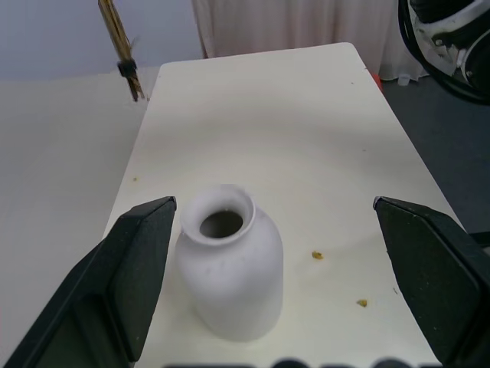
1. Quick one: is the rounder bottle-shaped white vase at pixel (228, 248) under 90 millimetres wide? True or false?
true
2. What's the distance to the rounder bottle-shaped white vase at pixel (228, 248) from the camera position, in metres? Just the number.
0.181
